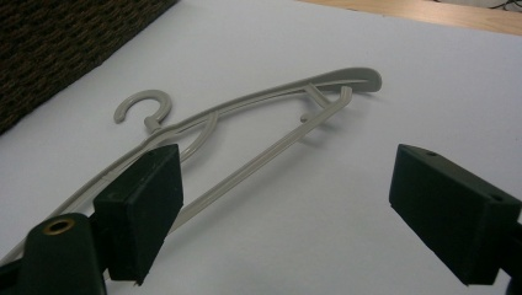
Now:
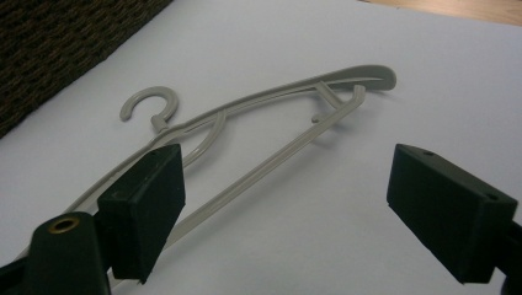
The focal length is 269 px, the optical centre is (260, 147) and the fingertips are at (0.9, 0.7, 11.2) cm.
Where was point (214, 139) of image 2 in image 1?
[205, 139]
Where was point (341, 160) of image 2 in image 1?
[330, 158]
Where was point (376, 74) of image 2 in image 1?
[362, 76]
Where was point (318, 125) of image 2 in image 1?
[306, 124]
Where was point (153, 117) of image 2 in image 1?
[146, 118]
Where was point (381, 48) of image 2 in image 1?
[368, 53]
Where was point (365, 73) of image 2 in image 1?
[352, 75]
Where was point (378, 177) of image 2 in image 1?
[368, 176]
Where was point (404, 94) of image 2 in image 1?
[391, 95]
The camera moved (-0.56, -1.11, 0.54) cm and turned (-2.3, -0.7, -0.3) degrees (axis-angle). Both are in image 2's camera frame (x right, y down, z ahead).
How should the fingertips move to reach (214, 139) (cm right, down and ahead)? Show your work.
Match in image 1: (205, 139)
Lens distortion: small
Without the rotation = (205, 139) rotated by (2.3, 0.7, 0.3) degrees = (208, 128)
Shift in y = 128 - 139 = -11 px
Pixels from centre = 128 - 147 = -19 px
Depth = (focal length * move down - pixels from centre * move ahead) / shift = (269 * (-1.11) - (-19) * 0.54) / (-11) = (-298.59 - (-10.26)) / (-11) = -288.33 / (-11) = 26.2 cm
Right of the camera = (x - centre x) * depth / focal length = (214 - 260) * 26.2 / 269 = -4.5 cm
Down from the camera = (y - centre y) * depth / focal length = (139 - 147) * 26.2 / 269 = -0.8 cm
Offset = (right, down, depth) - fingertips = (-4.5, -0.8, 26.2) - (0.9, 0.7, 11.2) = (-5.4, -1.5, 15.0) cm
Between the fingers? no
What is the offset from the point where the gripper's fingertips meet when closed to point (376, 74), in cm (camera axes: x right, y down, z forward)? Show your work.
Match in image 1: (362, 76)
Lens distortion: small
Without the rotation = (362, 76) rotated by (2.3, 0.7, 0.3) degrees = (367, 65)
Shift in x = 367 - 376 = -9 px, too small to triangulate
Estimated depth: about 26.0 cm
Right of the camera = (x - centre x) * depth / focal length = (376 - 260) * 26.0 / 269 = 11.2 cm
Down from the camera = (y - centre y) * depth / focal length = (74 - 147) * 26.0 / 269 = -7.1 cm
Offset = (right, down, depth) - fingertips = (11.2, -7.1, 26.0) - (0.9, 0.7, 11.2) = (10.3, -7.8, 14.8) cm
Between the fingers? no
